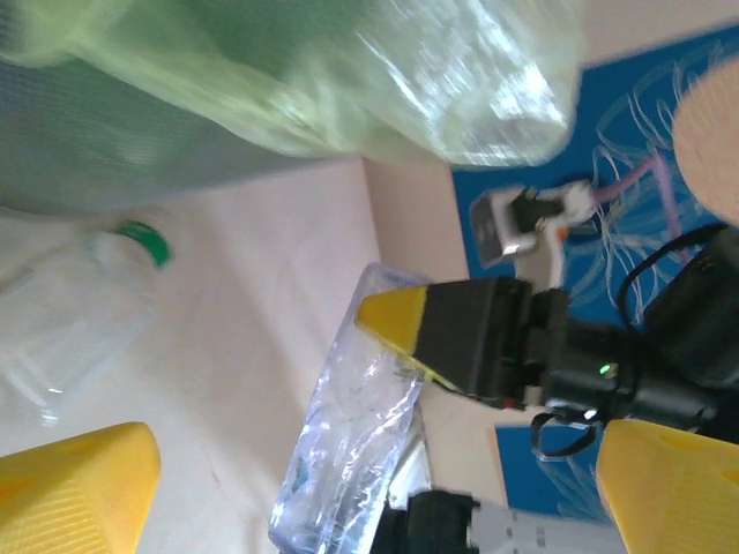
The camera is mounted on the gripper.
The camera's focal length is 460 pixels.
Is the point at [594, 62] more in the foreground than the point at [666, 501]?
no
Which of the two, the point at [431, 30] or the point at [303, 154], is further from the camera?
the point at [303, 154]
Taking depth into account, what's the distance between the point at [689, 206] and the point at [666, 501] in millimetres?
705 millimeters
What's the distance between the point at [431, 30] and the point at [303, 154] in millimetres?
78 millimeters
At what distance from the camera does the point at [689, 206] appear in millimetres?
635 millimeters
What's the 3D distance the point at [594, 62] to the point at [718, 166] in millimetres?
226 millimeters
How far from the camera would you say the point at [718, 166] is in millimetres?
619 millimeters
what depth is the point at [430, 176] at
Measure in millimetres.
767 millimeters
